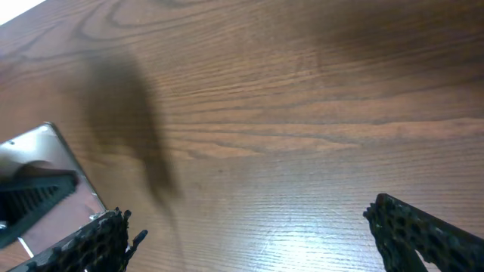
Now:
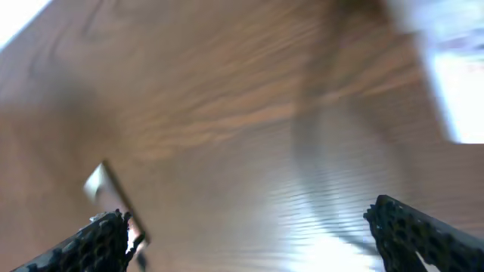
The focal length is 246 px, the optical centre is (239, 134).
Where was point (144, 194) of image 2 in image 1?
[199, 198]
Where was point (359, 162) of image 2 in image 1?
out of view
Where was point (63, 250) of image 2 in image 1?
on the gripper
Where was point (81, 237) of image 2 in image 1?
on the gripper
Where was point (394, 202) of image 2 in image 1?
on the gripper
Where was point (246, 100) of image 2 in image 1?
[373, 109]
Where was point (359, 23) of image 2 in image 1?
out of view
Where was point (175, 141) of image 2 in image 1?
[260, 142]
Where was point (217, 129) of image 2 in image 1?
[324, 137]
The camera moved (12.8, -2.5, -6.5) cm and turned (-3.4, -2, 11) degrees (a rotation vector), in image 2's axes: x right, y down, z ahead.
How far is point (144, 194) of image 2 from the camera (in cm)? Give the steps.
Match in image 1: (199, 198)
Lens distortion: small
Corrected for the turn = (199, 198) rotated by (3.4, 2, -11) degrees = (220, 188)
Disparity in x = 220 − 144 = 76 px
Pixels from centre = 220 − 239 = -19 px
Depth = (focal length × move right − pixels from centre × move ahead) ÷ disparity = (246 × 12.8 − (-19) × (-6.5)) ÷ 76 = (3148.8 − 123.5) ÷ 76 = 3025.3 ÷ 76 = 39.8 cm
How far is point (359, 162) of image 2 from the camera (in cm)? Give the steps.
Match in image 1: out of view, so can't triangulate
Depth by eye ≈ 25.5 cm
